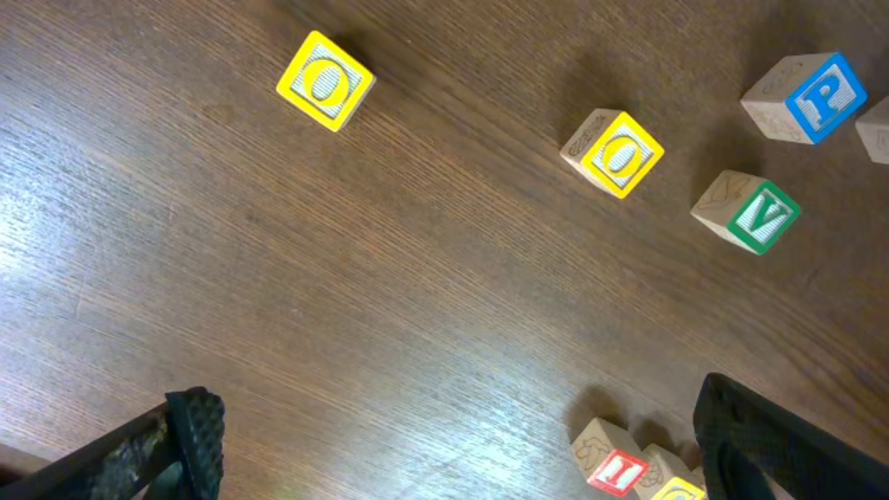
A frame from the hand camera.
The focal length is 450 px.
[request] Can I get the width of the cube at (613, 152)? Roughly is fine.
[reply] 0.04 m
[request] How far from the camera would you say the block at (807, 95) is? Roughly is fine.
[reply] 0.21 m
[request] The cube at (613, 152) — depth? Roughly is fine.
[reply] 0.21 m
